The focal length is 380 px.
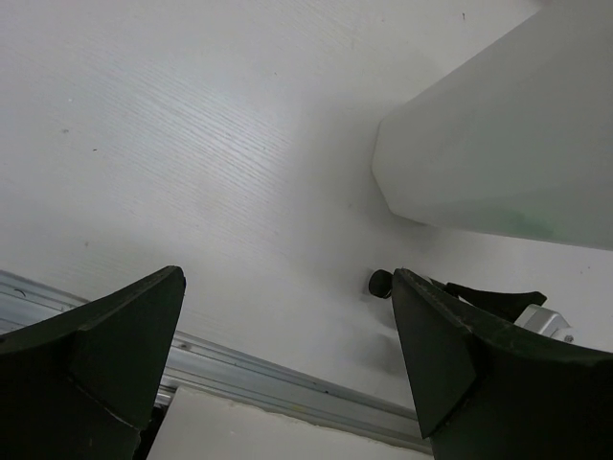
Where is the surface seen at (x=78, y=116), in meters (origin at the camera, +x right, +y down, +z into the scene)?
(-0.203, -0.107, 0.341)

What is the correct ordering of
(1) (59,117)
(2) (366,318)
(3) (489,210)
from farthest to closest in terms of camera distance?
(2) (366,318) → (1) (59,117) → (3) (489,210)

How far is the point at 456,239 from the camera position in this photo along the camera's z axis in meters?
0.513

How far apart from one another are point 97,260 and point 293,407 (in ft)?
0.859

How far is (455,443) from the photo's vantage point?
0.090 metres

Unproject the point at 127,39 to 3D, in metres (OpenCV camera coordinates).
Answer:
(-0.164, -0.185, 0.356)

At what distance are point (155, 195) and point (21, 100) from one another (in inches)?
5.34

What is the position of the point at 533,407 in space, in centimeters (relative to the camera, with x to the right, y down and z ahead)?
(3.8, 2.8, 6.0)

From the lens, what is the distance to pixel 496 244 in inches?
21.34

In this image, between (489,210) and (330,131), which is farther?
(330,131)

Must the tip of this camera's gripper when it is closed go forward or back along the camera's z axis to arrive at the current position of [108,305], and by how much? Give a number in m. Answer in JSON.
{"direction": "back", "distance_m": 0.049}

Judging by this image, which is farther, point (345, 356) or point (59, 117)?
point (345, 356)

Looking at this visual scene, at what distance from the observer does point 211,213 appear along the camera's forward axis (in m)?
0.388

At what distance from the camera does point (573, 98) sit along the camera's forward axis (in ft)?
0.726

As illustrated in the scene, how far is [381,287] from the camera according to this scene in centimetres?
42.7

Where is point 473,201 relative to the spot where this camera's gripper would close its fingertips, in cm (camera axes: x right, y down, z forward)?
(15.3, -4.4, 16.7)

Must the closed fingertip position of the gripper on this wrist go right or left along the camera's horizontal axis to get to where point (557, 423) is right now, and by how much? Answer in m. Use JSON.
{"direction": "right", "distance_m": 0.045}

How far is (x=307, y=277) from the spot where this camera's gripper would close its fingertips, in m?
0.282

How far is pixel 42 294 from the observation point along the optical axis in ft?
1.092

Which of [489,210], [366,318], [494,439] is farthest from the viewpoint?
[366,318]

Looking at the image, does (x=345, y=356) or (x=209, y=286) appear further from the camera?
(x=345, y=356)

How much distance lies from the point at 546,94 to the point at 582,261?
51.3cm

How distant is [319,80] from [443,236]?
258 mm

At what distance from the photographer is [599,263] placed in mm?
637

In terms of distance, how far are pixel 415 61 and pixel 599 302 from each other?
0.521 meters

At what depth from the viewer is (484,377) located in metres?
0.075

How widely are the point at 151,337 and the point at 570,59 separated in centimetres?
27.0
